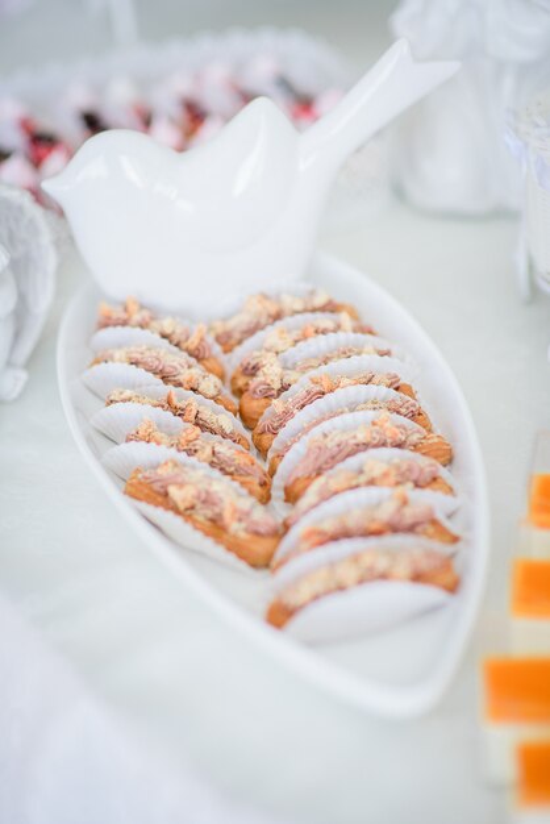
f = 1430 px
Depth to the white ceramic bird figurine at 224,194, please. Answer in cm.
73.6 cm

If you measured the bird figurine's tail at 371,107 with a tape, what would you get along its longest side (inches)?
3.8 in

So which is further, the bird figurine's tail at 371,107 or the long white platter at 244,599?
the bird figurine's tail

